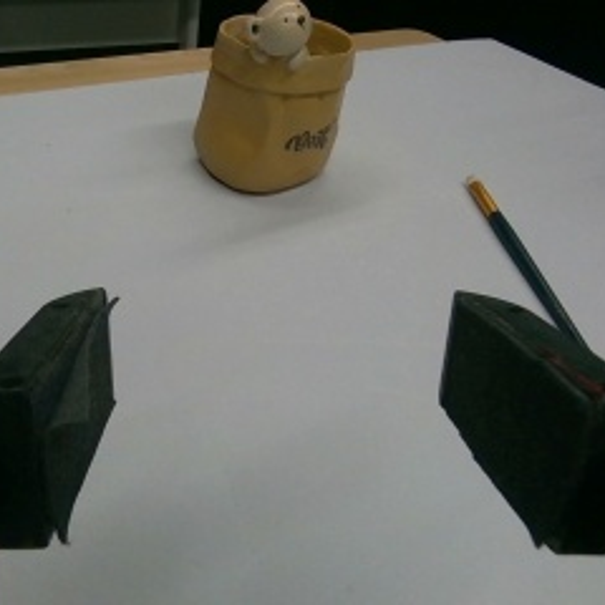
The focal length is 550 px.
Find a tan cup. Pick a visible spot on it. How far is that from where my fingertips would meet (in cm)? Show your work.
Where the fingertips would meet: at (271, 339), depth ≈ 11.4 cm
Tan cup: at (265, 124), depth ≈ 28.9 cm
Ahead = object depth - fingertip depth = 28.9 - 11.4 = 17.5 cm
Right of the fingertips ≈ 1.2 cm
Down from the fingertips ≈ -10.2 cm
Total distance = √(ahead² + right² + down²) = √(17.5² + 1.2² + (-10.2)²) = 20.3 cm
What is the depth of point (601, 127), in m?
0.463
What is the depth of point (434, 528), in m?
0.182
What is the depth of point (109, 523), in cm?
17.0
